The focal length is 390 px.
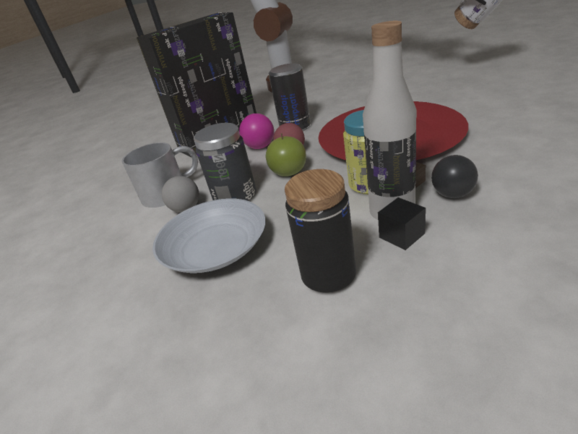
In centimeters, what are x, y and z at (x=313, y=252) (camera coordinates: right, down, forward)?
(2.4, 3.5, 38.8)

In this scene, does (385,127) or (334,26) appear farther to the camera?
(334,26)

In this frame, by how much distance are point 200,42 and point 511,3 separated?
1.222 meters

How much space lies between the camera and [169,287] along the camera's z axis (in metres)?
0.480

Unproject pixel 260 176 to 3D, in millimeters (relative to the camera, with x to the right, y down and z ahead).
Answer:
(-49, -69, 669)

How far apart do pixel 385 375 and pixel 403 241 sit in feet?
0.545

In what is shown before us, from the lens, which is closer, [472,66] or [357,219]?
[357,219]

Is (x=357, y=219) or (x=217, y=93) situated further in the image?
(x=217, y=93)

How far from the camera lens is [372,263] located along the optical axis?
451 millimetres

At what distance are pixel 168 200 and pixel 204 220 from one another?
0.227 ft

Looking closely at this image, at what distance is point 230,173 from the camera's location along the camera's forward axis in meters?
0.566

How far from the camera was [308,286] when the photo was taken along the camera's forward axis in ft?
1.408

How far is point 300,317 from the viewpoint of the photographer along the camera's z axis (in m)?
0.406

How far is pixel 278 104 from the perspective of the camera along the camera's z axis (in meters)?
0.763

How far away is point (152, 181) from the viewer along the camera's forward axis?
62.0 cm

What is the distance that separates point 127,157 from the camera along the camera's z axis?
0.645 m

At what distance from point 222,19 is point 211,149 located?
0.329 meters
